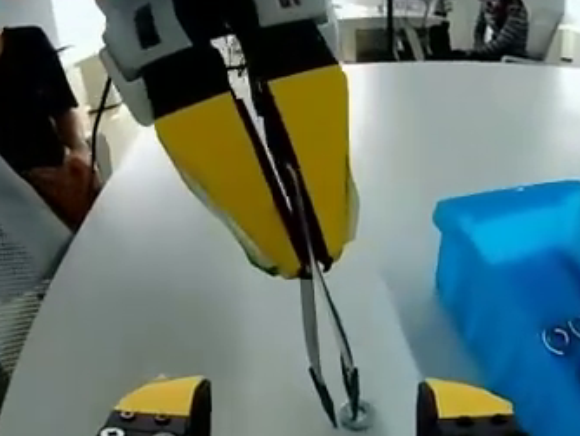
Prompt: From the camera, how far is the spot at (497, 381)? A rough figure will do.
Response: About 13 cm from the camera.

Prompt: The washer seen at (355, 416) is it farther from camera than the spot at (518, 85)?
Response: Nope.

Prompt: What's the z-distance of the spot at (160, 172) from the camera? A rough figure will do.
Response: About 37 cm.

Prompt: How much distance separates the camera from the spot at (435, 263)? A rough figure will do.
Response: Looks like 22 cm.

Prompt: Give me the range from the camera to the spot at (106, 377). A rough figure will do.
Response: About 17 cm.

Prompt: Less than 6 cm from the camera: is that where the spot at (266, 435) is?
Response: Nope.

